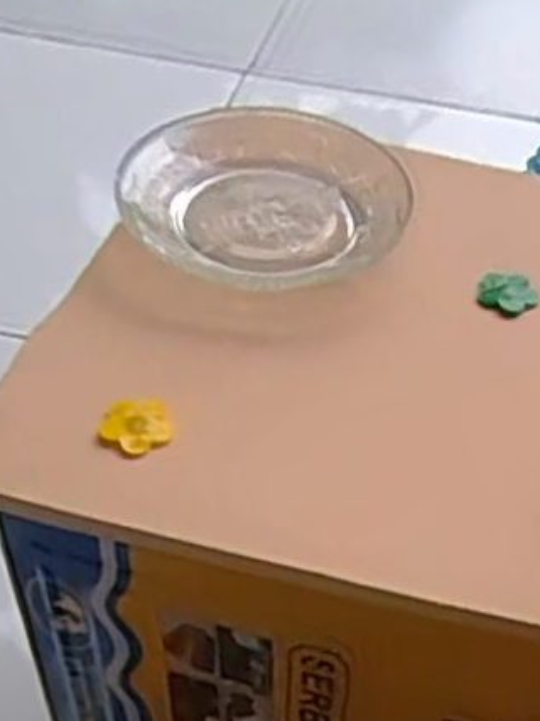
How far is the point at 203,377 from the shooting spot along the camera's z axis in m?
0.388

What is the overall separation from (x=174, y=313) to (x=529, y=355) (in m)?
0.133

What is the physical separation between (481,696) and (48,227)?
104.9 centimetres

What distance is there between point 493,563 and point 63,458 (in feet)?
0.463

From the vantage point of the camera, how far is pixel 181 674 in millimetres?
418

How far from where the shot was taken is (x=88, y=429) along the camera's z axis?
14.48 inches

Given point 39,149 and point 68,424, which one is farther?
point 39,149

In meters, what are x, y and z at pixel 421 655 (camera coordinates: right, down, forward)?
(0.050, 0.097, 0.348)

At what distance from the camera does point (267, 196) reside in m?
0.451

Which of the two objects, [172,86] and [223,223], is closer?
[223,223]

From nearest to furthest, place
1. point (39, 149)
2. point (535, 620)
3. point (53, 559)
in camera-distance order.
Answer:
point (535, 620) → point (53, 559) → point (39, 149)

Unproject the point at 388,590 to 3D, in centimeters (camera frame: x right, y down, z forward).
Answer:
(3.6, 6.9, 32.2)

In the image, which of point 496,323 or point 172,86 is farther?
point 172,86

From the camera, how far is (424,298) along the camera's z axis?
16.24 inches

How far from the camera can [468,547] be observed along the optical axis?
331 mm

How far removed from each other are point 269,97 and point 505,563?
30.92 inches

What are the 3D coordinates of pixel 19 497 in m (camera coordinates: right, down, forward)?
(-0.077, 0.043, 0.343)

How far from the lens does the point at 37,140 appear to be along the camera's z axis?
1.185 meters

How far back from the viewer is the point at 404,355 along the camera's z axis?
15.58 inches

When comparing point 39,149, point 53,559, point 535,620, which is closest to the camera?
point 535,620

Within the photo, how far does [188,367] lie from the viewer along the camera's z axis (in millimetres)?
390

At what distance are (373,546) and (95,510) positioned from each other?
8.7 centimetres

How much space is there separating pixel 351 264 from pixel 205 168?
3.21 inches
